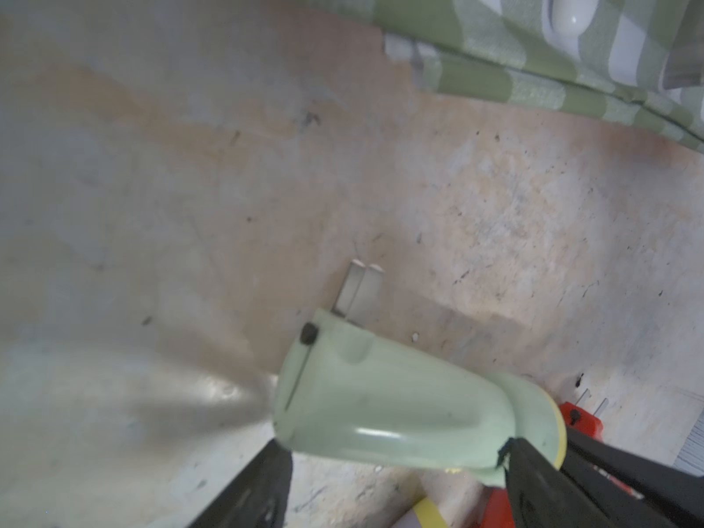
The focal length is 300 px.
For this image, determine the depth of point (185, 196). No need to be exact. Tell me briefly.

From where the picture was taken, point (185, 196) is about 3 in away.

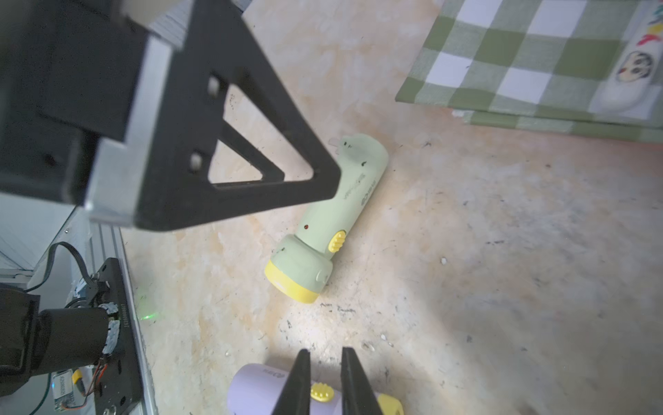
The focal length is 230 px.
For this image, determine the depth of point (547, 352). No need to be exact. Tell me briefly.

From where the picture was taken, point (547, 352) is about 5 in away.

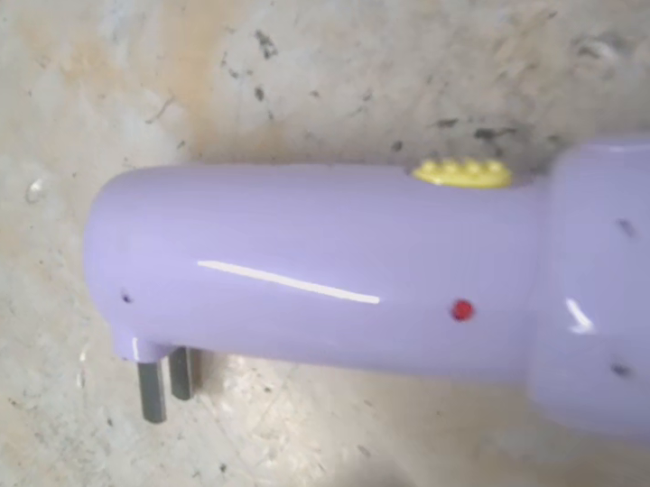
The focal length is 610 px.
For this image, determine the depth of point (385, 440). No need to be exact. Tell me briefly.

From where the picture was taken, point (385, 440) is about 5 in away.

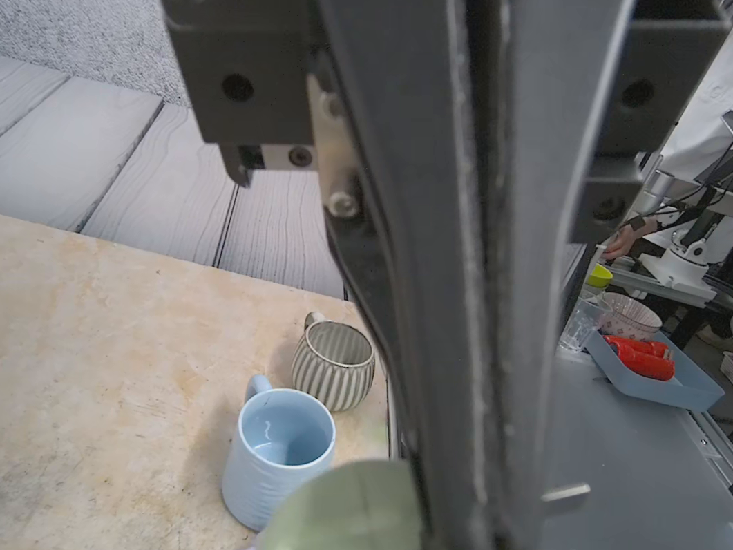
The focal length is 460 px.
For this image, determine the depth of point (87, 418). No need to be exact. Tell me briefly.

From where the picture was taken, point (87, 418) is about 18 in away.

